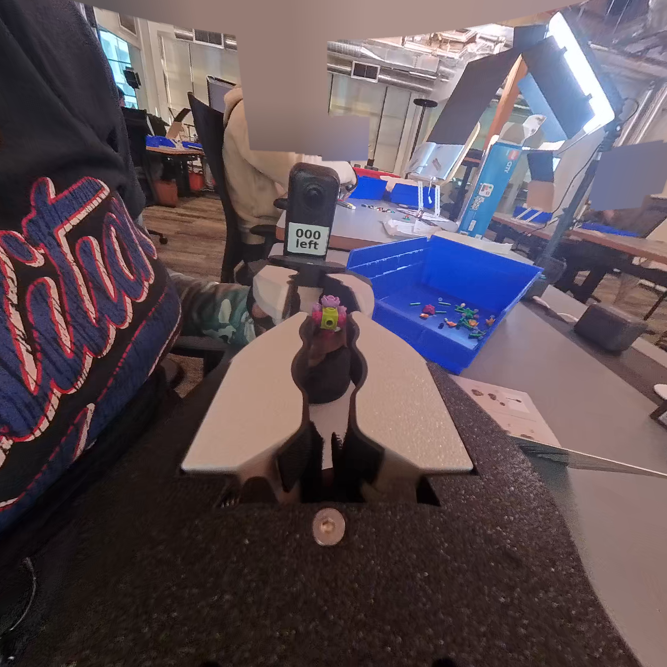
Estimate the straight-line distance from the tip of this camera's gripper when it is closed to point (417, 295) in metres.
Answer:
0.45

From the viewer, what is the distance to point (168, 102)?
4.98 m

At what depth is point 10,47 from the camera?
14.2 centimetres

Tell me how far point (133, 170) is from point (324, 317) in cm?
26.9

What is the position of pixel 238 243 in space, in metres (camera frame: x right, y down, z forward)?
(-0.379, -0.359, 1.119)

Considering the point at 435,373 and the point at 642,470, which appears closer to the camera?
the point at 435,373

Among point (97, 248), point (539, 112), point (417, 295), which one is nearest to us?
point (97, 248)

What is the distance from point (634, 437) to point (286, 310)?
41.6 centimetres

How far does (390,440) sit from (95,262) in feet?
0.68

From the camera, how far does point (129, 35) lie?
4602mm

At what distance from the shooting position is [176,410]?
0.08 meters

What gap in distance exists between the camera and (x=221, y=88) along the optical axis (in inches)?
51.00

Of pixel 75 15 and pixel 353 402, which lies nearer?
pixel 353 402

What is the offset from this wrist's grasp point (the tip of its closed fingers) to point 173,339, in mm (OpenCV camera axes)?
(-143, 13, 110)

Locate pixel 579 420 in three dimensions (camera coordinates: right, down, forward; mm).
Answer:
(286, 100, 324)

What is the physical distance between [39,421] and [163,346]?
0.11 meters

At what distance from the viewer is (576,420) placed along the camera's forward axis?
12.67 inches

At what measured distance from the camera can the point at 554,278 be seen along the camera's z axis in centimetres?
62.0

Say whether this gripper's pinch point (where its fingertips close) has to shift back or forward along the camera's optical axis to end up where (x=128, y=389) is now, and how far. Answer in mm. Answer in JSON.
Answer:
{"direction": "forward", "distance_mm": 43}

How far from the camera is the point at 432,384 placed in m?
0.09

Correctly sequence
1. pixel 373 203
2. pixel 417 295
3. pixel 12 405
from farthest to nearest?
1. pixel 373 203
2. pixel 417 295
3. pixel 12 405

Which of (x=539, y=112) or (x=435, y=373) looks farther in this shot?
(x=539, y=112)

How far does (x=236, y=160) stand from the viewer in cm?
95.6

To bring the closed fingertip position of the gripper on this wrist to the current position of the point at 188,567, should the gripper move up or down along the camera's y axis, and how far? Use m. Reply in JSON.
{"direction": "down", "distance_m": 0.045}

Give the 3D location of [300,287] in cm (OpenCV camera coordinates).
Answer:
(-3.0, -4.2, 25.5)

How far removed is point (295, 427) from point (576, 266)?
2710 millimetres

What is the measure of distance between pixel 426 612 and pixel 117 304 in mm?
216
